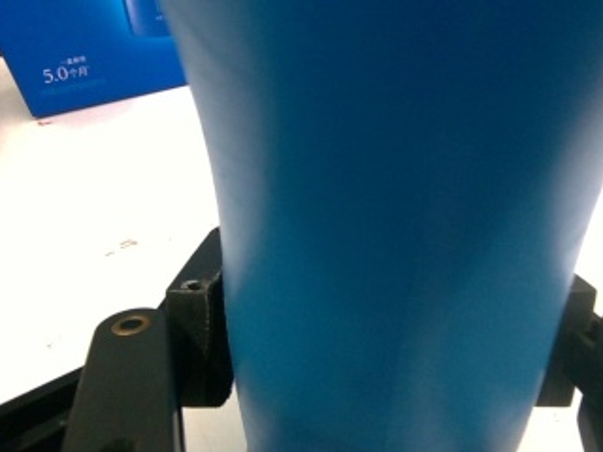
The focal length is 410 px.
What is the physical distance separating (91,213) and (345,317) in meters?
0.219

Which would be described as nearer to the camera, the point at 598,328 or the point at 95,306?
the point at 598,328

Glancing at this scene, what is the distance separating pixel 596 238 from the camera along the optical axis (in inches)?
7.77

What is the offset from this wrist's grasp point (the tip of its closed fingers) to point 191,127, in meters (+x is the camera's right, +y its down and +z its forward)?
(-0.098, -0.082, 0.204)

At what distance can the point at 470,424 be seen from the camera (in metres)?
0.066

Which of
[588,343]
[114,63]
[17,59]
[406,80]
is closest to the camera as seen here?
[406,80]

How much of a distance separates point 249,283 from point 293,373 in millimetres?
16

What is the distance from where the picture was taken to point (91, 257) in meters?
0.206

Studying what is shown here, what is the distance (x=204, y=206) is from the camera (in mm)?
235

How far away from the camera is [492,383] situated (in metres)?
0.063

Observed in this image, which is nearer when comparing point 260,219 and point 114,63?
point 260,219

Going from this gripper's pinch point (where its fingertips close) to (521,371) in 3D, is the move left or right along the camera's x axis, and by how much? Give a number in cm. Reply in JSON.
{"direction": "right", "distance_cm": 2.1}

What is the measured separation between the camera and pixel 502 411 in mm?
67

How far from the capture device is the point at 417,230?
4.7 centimetres

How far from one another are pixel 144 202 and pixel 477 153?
8.96 inches

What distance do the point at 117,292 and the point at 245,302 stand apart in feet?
0.468

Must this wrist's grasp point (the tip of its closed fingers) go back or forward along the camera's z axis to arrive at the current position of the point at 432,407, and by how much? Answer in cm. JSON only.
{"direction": "back", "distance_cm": 4.9}

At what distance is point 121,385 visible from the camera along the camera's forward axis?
0.190 ft

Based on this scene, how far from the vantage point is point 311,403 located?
6.6cm

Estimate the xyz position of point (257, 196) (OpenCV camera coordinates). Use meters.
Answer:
(-0.006, -0.004, 0.053)

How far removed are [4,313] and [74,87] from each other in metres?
0.224

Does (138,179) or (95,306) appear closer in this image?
(95,306)

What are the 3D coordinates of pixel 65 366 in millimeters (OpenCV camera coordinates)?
(-89, 53, 159)

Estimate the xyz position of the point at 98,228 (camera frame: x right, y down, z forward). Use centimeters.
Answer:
(-10.8, 0.2, 22.4)

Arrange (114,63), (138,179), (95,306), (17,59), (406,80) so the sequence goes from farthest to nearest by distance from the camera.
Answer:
(114,63)
(17,59)
(138,179)
(95,306)
(406,80)

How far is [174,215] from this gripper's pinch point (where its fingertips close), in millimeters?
145

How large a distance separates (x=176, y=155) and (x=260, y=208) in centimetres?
24.8
